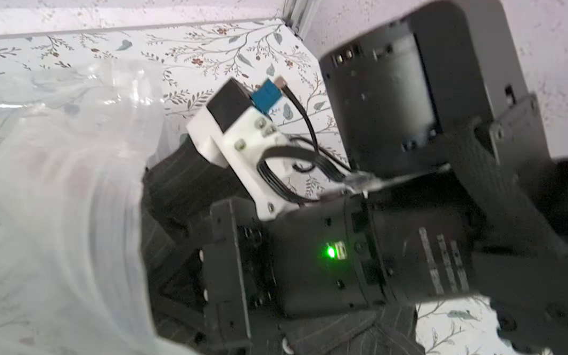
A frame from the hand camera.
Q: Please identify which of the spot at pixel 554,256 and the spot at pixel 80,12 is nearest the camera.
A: the spot at pixel 554,256
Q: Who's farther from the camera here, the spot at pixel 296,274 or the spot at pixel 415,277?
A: the spot at pixel 296,274
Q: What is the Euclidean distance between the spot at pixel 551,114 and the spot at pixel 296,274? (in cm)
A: approximately 42.7 centimeters
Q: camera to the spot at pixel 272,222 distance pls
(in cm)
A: approximately 17.9 centimeters
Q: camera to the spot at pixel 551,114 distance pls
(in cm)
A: approximately 44.2 centimeters
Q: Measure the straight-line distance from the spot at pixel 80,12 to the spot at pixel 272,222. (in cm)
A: approximately 42.2 centimeters
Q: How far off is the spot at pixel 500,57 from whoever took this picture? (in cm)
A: approximately 11.8 centimeters
